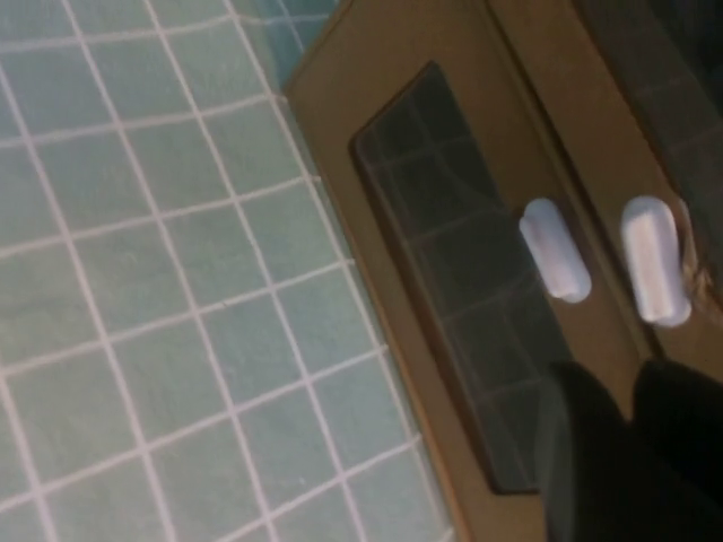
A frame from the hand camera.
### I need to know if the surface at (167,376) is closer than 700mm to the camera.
Yes

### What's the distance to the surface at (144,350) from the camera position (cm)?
29.4cm

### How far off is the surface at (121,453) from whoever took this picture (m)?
0.277m

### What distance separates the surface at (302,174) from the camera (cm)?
35.7cm

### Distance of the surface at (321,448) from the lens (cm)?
31.9cm

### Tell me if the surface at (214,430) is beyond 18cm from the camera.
Yes

